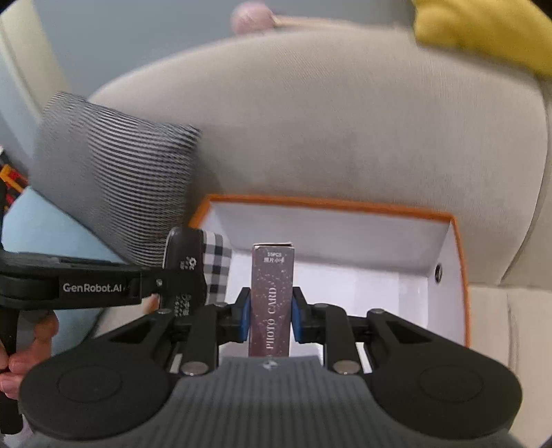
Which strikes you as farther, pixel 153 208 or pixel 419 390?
pixel 153 208

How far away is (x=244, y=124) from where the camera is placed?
319mm

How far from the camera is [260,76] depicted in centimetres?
28.4

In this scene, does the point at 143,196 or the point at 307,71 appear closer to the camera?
the point at 307,71

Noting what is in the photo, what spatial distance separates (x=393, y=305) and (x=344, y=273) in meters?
0.082

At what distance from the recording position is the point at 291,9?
312 millimetres

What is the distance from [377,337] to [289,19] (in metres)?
0.464

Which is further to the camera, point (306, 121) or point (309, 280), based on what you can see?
point (309, 280)

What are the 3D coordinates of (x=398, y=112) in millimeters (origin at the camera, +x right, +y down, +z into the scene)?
(134, -130, 245)

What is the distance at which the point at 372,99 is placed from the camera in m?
0.251

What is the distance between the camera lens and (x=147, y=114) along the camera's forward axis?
35.7 centimetres

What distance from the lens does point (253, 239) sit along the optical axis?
14.60 inches

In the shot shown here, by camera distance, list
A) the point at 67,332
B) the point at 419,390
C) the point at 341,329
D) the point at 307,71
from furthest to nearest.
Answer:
the point at 67,332, the point at 307,71, the point at 341,329, the point at 419,390

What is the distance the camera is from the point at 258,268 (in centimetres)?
13.2

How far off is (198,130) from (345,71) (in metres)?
0.210

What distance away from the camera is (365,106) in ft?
0.842

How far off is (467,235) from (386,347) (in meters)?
0.303

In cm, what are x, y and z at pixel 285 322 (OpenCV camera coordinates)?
(0.4, 4.5, 12.5)

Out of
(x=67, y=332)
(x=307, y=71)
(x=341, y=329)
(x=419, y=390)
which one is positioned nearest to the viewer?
(x=419, y=390)

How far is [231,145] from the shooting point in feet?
1.115

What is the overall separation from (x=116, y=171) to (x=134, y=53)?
0.358 metres

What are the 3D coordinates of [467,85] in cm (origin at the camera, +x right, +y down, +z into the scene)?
(21.3, -16.3, 19.8)

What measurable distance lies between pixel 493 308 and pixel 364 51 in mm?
401
